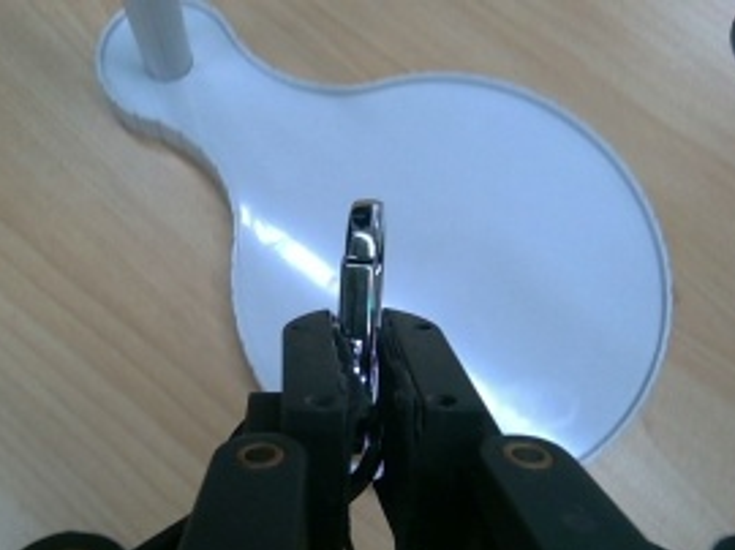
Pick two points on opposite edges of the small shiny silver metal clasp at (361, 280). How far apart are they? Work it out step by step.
True size ~ 2.8 cm
Edges: (356, 370), (366, 199)
Apparent size = sqrt((366 - 356)**2 + (370 - 199)**2) = 171 px
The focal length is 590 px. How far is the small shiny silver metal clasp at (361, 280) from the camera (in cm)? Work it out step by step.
Depth = focal length * true size / apparent size = 590 * 2.8 / 171 = 9.7 cm
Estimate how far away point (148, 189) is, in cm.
24.3
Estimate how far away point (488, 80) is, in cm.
24.2
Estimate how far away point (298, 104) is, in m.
0.239
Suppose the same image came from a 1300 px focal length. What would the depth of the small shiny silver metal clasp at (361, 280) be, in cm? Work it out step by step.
Depth = focal length * true size / apparent size = 1300 * 2.8 / 171 = 21.3 cm
